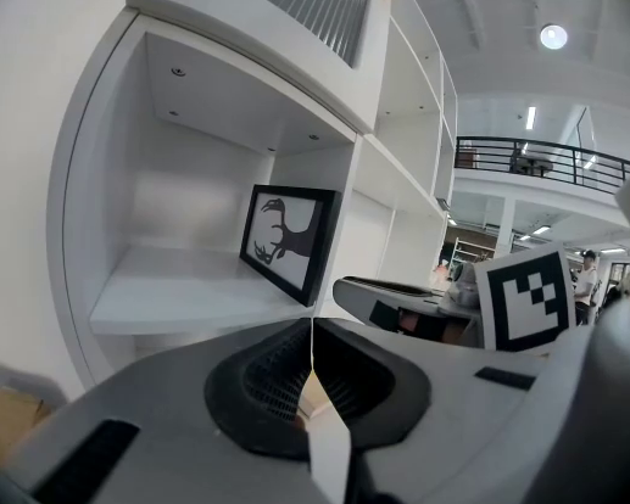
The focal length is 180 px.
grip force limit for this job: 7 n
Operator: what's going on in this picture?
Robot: a wrist or hand-held gripper camera looks at a white shelving unit with a black-framed deer picture in one compartment, with another gripper-like device and a black and white marker to the right and a big open room behind.
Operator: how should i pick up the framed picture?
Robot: gently, by the edges of its frame
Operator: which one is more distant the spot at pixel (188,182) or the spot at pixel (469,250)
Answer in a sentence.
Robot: The spot at pixel (469,250) lies farther out.
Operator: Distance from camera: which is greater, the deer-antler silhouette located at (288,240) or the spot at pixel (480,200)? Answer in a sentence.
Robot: The spot at pixel (480,200) is further away.
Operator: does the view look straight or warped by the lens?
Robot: warped, like a wide fisheye lens
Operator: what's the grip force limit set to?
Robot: 7 n
